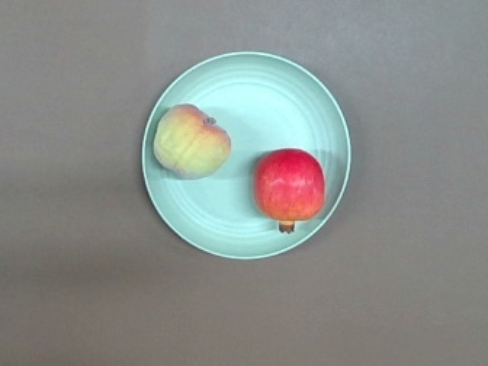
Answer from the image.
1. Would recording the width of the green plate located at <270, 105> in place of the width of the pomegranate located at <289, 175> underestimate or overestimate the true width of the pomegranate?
overestimate
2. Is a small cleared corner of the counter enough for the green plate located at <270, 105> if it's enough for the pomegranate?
no
